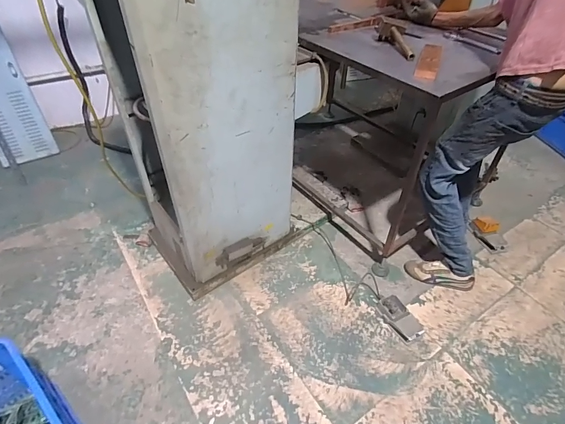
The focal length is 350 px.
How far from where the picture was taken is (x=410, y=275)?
1467mm

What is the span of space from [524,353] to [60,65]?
2853 mm

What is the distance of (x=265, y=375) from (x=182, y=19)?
42.91 inches

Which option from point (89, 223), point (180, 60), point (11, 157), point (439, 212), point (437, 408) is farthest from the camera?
point (11, 157)

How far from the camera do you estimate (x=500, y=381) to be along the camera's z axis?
1.158 metres

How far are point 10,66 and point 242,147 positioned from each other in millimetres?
1622

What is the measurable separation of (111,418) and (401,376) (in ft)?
3.139

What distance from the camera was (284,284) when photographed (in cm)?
146.3

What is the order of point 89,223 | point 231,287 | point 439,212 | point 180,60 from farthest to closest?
point 89,223
point 231,287
point 439,212
point 180,60

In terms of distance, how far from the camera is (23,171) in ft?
6.541

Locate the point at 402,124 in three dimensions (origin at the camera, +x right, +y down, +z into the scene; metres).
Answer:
(0.775, -0.563, 2.214)

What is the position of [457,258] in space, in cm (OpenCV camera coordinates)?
(70.2, 18.5, 137.3)

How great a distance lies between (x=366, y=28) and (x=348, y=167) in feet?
2.648

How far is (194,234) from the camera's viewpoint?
3.996 feet

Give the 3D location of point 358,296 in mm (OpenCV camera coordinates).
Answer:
(309, 343, 1401)

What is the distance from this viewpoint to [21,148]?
2.038 metres

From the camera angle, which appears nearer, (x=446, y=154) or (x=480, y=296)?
(x=446, y=154)

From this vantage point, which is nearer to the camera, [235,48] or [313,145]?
[235,48]

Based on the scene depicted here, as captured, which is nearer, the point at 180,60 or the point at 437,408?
the point at 180,60

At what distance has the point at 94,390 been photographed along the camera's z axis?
3.805ft

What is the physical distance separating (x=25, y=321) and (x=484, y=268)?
1903 millimetres

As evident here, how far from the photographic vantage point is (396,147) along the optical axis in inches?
84.84

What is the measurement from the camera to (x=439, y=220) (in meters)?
1.317
